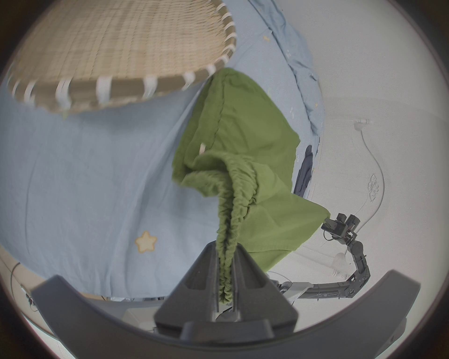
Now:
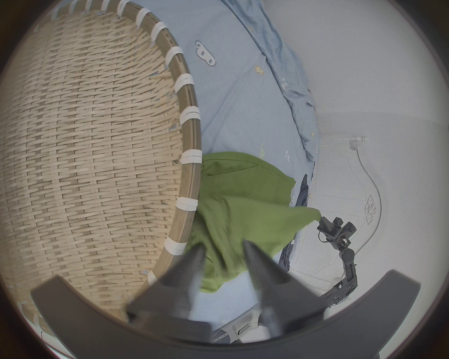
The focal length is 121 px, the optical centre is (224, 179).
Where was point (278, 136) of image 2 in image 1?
[283, 91]
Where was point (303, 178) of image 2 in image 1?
[307, 146]
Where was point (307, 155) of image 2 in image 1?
[311, 126]
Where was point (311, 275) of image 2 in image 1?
[314, 249]
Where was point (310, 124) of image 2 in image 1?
[314, 95]
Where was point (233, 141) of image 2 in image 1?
[247, 73]
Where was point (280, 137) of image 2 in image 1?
[285, 92]
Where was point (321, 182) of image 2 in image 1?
[325, 159]
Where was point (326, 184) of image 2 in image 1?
[330, 160]
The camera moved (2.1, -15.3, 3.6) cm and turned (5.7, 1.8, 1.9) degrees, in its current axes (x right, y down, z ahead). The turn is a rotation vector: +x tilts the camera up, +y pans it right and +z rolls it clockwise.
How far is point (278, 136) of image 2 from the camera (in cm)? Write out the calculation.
Same point in image 1: (283, 91)
Lens distortion: too large to triangulate
Estimated depth: about 35.2 cm
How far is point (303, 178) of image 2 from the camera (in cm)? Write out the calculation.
Same point in image 1: (307, 146)
Lens distortion: too large to triangulate
Estimated depth: about 65.7 cm
